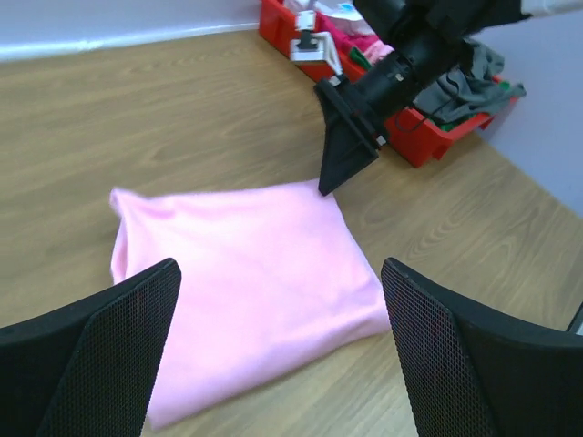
Question: Euclidean distance, fingertips → the red plastic tray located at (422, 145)? I need it in millimeters. Just the number.
Answer: 443

